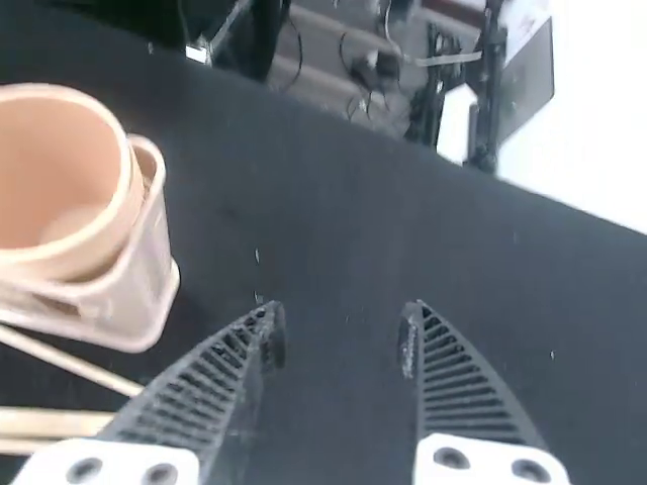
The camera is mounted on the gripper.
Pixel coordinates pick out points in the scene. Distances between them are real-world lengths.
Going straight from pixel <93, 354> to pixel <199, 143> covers 18.1cm.
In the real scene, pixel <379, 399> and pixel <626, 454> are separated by 20.9cm, point to point.
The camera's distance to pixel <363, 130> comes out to 41.8cm.
